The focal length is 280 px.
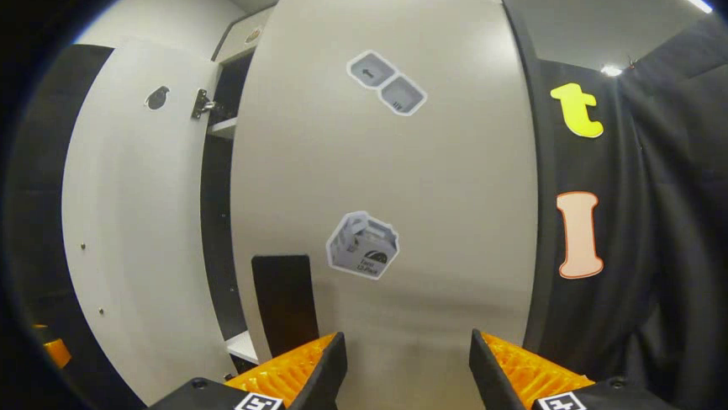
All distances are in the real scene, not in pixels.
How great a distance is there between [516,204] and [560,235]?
2.073ft

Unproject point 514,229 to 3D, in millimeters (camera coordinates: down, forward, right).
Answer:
(23, 206, 131)

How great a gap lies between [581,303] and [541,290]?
689 millimetres

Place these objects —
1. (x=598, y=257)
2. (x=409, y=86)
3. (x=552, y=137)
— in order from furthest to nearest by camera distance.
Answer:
(x=598, y=257), (x=409, y=86), (x=552, y=137)

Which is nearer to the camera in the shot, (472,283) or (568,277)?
(472,283)

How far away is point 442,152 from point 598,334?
0.929 m

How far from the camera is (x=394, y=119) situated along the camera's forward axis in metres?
0.235

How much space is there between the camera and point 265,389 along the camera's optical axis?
0.272 feet

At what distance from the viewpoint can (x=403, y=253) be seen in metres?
0.229

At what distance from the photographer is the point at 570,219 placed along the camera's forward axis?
0.635 meters

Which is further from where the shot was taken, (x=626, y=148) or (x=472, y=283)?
(x=626, y=148)

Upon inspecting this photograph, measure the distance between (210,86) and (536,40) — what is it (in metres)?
1.282

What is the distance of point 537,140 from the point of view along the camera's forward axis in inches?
7.78

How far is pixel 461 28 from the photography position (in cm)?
22.0

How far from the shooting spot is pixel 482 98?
0.705 feet

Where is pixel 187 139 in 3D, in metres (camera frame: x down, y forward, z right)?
(-0.149, 0.427, -0.349)

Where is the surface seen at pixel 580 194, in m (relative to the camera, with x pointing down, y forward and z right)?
(-0.054, 0.640, 0.675)

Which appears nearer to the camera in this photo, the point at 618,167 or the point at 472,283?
the point at 472,283

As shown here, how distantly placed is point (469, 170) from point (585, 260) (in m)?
0.733

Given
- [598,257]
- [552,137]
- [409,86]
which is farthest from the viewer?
[598,257]

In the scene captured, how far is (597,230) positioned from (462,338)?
2.479 feet

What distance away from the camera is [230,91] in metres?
0.487

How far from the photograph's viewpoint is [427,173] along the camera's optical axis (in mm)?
227
